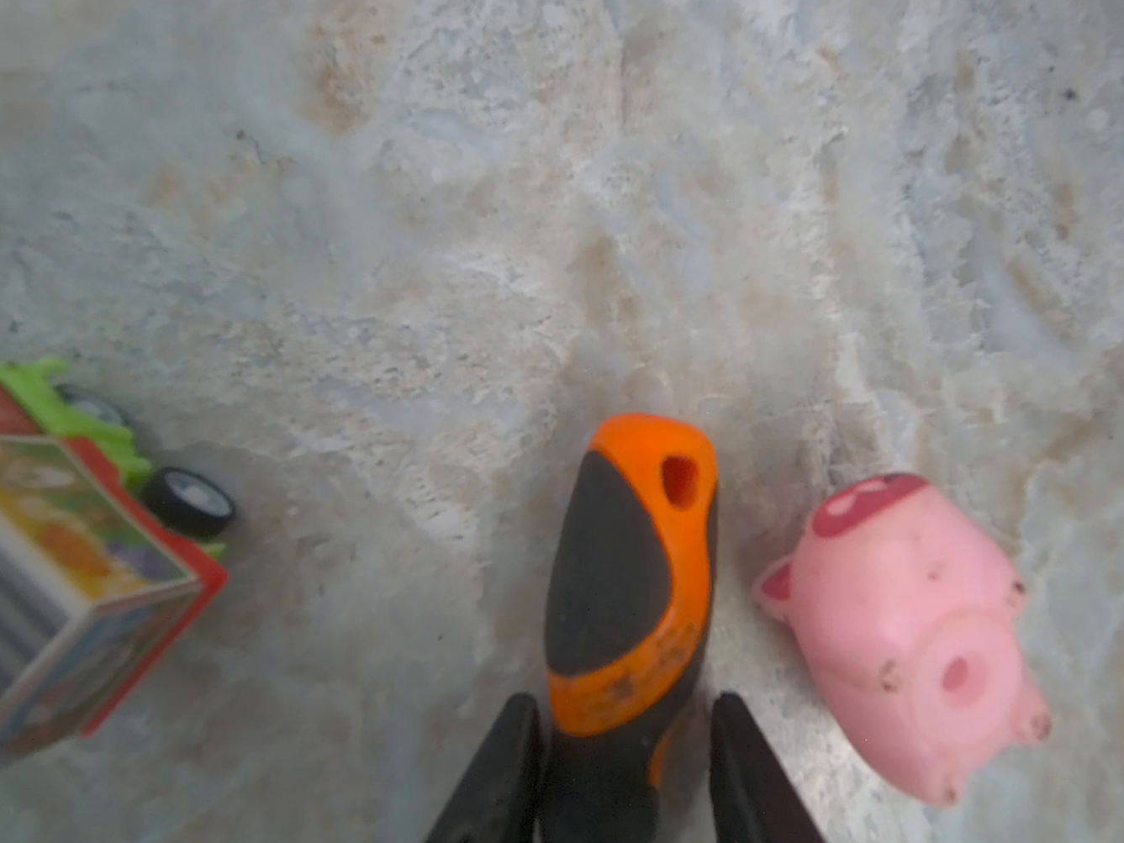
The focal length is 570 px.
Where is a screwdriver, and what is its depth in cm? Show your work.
Position in the image: (635, 557)
Endpoints: (545, 647), (702, 666)
Apparent size = sqrt((702 - 545)^2 + (666 - 647)^2) = 158 px
True size: about 2.3 cm
Distance = focal length * true size / apparent size = 570 * 2.3 / 158 = 8.3 cm
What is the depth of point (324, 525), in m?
0.102
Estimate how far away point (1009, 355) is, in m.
0.116
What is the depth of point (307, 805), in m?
0.097
